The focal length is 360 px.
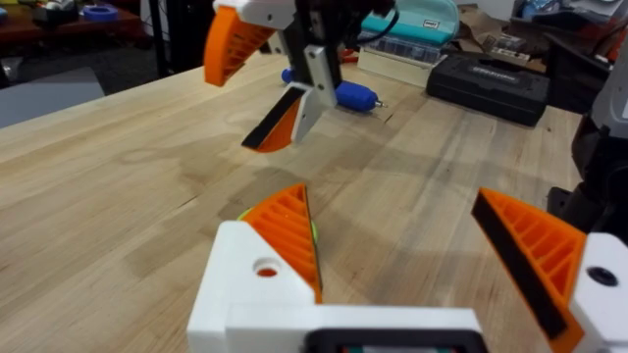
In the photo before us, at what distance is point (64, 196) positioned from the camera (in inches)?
15.87

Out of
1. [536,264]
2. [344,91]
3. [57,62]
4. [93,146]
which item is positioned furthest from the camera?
[57,62]

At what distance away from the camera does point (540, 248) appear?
132 millimetres

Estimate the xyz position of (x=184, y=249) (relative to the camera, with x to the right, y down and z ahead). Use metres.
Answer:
(-0.127, 0.070, 0.360)

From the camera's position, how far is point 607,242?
120 mm

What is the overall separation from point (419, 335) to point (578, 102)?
1.186 meters

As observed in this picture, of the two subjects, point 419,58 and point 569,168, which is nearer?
point 569,168

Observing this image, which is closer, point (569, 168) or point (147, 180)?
point (147, 180)

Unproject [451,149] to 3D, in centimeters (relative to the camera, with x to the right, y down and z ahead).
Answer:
(23.3, -5.1, 59.3)

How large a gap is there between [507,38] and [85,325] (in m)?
1.441

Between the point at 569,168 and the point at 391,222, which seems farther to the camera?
the point at 569,168

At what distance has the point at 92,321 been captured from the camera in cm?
29.0

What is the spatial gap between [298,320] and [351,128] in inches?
21.39

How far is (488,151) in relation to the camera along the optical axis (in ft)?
1.962

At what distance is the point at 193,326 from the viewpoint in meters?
0.094

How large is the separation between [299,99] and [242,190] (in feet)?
0.475

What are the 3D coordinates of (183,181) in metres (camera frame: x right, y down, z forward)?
(-0.159, 0.002, 0.448)

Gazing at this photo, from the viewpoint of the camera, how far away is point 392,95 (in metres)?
0.755

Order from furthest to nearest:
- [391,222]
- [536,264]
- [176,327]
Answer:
[391,222] → [176,327] → [536,264]

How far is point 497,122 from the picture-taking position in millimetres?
697

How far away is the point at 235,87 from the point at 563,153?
60.6 cm

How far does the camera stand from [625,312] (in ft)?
0.316

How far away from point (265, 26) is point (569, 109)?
104.8cm
